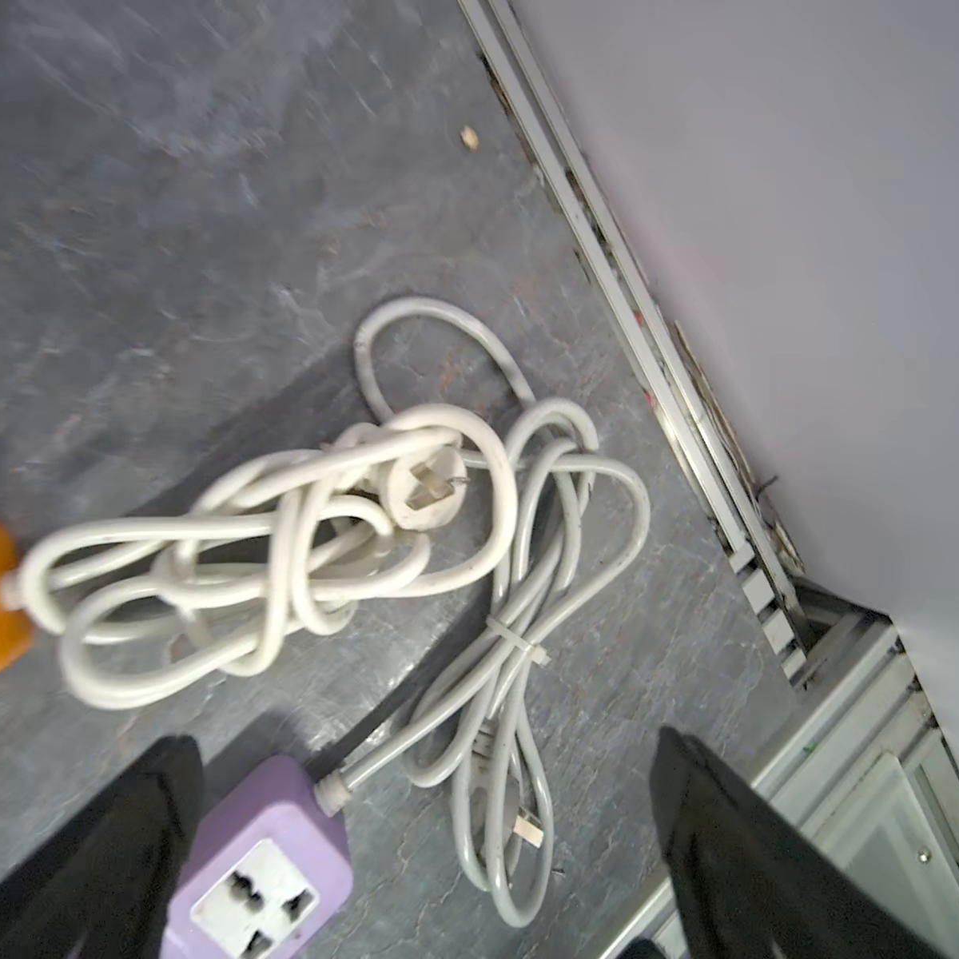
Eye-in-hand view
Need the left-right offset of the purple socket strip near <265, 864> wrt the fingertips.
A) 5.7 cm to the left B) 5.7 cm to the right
A
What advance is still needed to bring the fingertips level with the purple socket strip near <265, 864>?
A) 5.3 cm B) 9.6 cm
A
